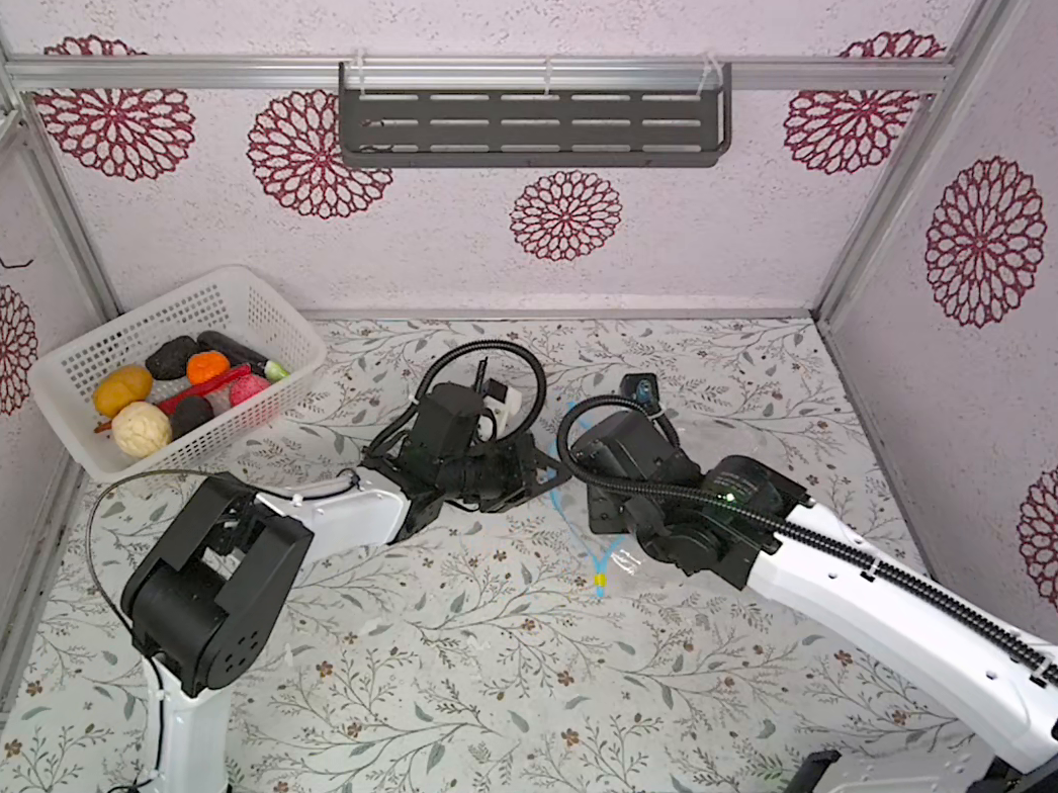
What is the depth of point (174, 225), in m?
1.137
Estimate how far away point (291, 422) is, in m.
1.101
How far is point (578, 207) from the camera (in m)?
1.136
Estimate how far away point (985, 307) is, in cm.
93.7
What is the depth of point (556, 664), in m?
0.877
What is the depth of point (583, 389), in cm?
113.9
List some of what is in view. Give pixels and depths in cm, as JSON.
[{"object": "pink red toy ball", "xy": [246, 388], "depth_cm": 105.4}, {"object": "white perforated plastic basket", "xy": [64, 375], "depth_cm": 106.0}, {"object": "orange toy fruit", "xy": [208, 366], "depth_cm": 110.5}, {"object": "red toy chili pepper", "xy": [203, 386], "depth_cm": 107.8}, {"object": "dark oval toy avocado", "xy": [191, 412], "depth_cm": 104.2}, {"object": "black textured toy ball", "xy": [168, 362], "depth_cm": 110.6}]
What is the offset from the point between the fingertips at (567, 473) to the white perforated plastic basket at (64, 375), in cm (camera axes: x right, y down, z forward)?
-68.1, -11.9, 16.7
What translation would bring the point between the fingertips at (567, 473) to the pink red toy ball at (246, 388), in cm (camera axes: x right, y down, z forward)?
-42.3, -10.1, 16.1
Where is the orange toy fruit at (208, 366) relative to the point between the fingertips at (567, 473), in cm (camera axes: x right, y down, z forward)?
-49.1, -13.3, 21.2
